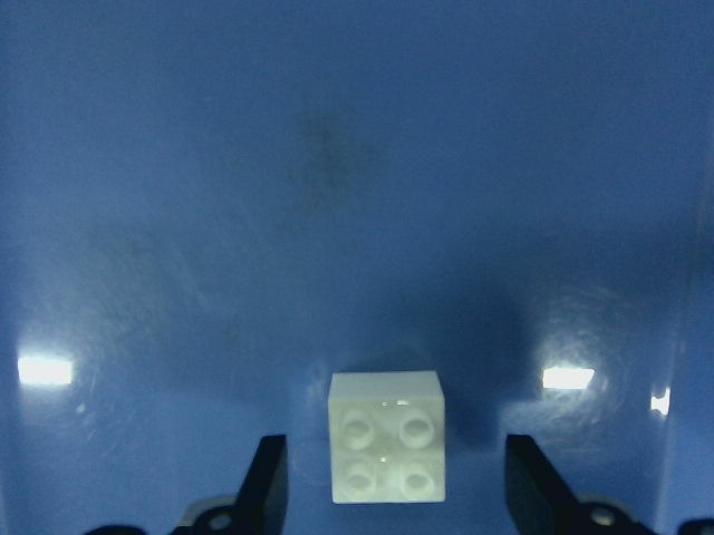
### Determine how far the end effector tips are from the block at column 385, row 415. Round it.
That's about 2 cm.

